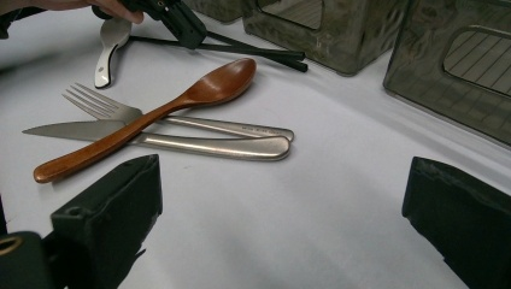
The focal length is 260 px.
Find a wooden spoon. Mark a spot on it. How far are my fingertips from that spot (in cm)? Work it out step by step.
Where the fingertips would meet: pixel (276, 159), depth ≈ 11.2 cm
Wooden spoon: pixel (222, 84), depth ≈ 21.3 cm
Forward = object depth − fingertip depth = 21.3 − 11.2 = 10.1 cm
Right of the fingertips ≈ -3.6 cm
Down from the fingertips ≈ -5.5 cm
Distance = √(forward² + right² + down²) = √(10.1² + (-3.6)² + (-5.5)²) = 12.1 cm
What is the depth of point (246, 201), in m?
0.16
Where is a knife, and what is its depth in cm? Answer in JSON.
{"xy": [251, 148], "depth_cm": 17.8}
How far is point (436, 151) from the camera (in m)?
0.17
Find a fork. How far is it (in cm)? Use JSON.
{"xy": [105, 108], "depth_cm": 22.9}
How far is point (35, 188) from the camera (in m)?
0.18
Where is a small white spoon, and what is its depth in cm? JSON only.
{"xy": [116, 28], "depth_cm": 31.0}
